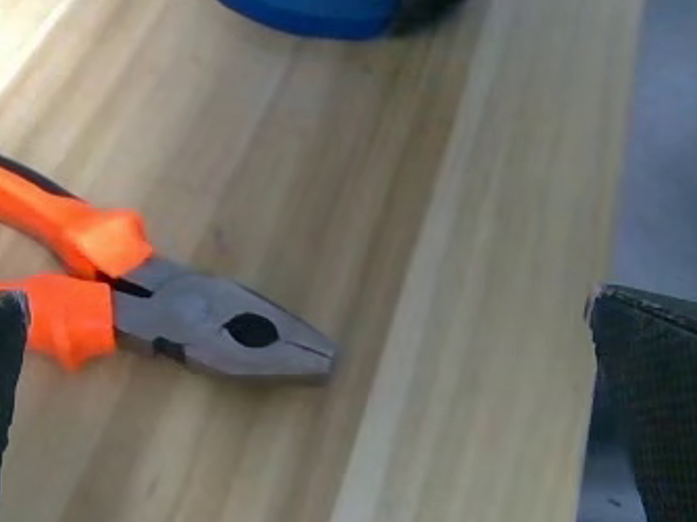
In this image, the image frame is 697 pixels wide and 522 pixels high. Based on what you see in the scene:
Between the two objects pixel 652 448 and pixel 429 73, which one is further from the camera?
pixel 429 73

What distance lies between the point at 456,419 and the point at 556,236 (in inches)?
2.56

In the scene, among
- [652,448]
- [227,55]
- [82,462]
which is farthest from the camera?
[227,55]

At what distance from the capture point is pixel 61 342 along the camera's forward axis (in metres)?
0.188

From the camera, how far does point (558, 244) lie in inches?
9.35

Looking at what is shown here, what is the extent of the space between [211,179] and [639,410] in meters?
0.159

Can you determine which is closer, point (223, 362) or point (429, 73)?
point (223, 362)

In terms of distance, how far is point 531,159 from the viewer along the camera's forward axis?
0.834ft

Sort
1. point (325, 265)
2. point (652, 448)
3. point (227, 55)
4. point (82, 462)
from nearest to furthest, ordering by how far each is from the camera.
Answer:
point (652, 448) < point (82, 462) < point (325, 265) < point (227, 55)

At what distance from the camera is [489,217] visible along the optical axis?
240mm

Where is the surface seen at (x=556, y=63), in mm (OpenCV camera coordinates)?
(67, -65, 279)

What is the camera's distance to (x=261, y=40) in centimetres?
26.8

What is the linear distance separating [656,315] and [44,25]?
0.749 ft

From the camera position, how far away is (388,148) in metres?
0.249

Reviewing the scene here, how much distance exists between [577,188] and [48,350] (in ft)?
0.512

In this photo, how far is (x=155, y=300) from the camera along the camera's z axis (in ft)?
0.640

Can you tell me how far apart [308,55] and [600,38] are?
0.099 m

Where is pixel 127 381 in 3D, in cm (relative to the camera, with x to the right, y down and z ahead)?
(-5.4, 3.0, 19.7)

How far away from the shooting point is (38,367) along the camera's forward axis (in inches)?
7.68

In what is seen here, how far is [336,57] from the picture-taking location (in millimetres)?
268

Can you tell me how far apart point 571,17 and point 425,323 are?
0.448ft

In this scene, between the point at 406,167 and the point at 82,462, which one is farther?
the point at 406,167

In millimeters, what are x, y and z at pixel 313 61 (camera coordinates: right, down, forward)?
(-12, -65, 266)
